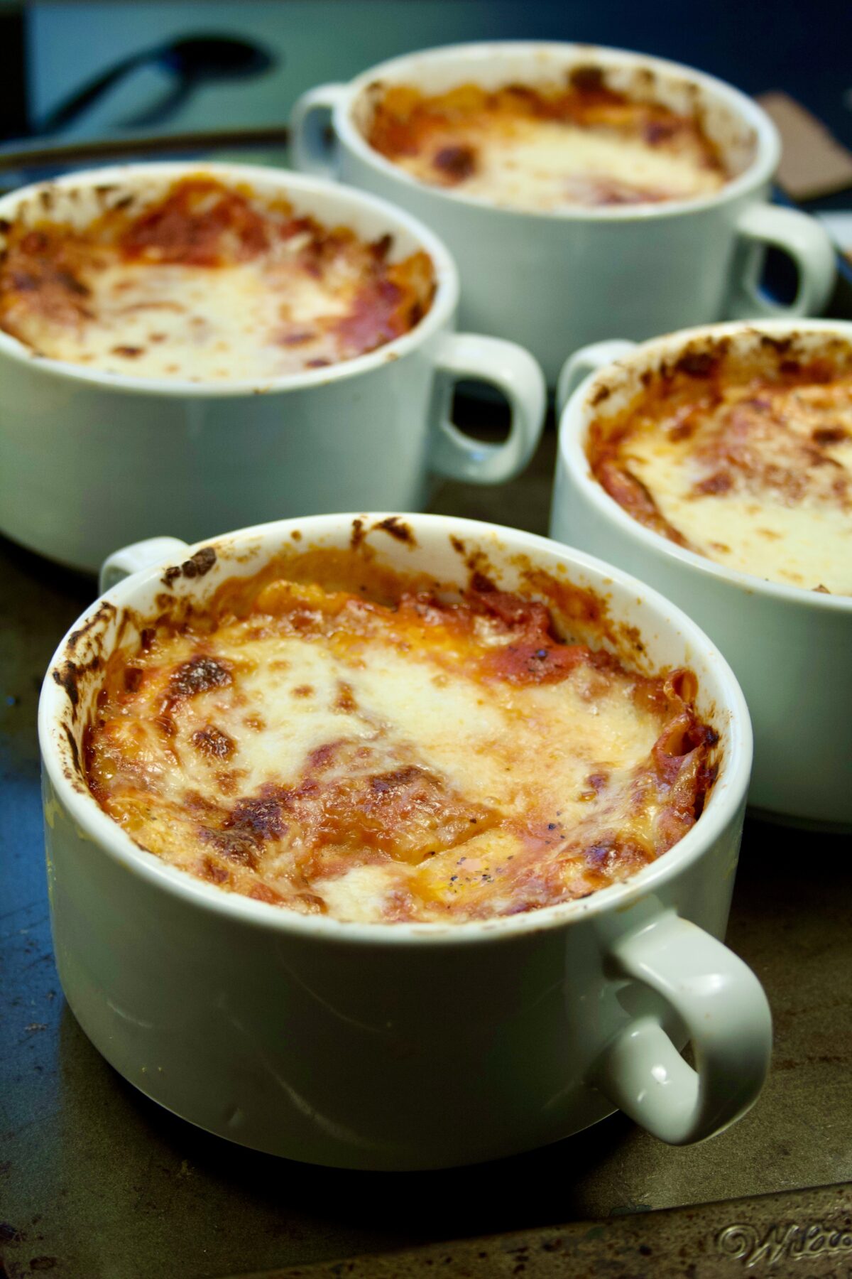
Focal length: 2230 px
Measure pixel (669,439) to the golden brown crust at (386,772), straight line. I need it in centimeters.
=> It's about 14.5 cm.
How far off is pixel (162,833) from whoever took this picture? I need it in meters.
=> Roughly 0.374 m.
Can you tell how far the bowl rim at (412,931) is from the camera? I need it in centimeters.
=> 33.8 cm from the camera.
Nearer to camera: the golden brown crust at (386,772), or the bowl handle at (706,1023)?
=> the bowl handle
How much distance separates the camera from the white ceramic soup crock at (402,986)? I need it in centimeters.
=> Roughly 34.1 cm.
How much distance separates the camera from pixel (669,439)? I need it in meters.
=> Somewhere near 0.513 m.
